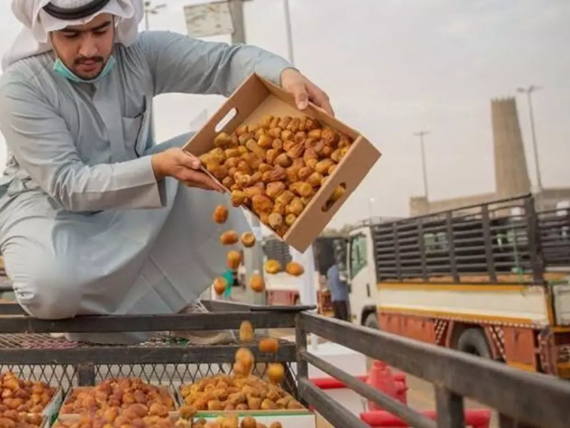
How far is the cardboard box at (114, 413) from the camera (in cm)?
202.3
